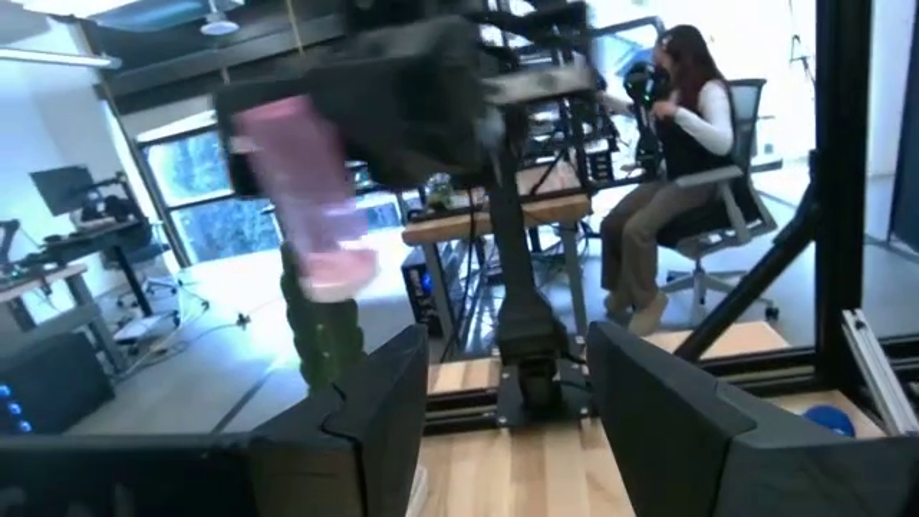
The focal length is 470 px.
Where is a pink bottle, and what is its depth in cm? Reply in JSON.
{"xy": [305, 177], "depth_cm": 13.2}
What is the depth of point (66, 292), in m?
3.305
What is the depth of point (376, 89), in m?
0.145
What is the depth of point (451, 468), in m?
0.586
